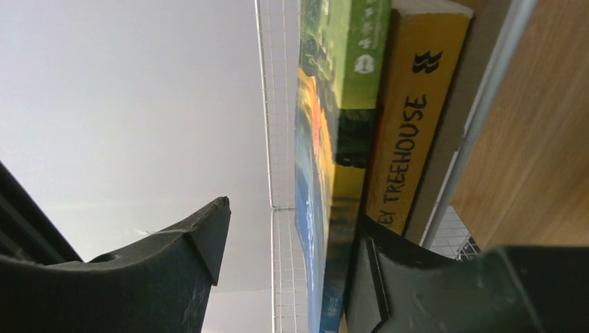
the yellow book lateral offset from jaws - Right: 4.5 cm
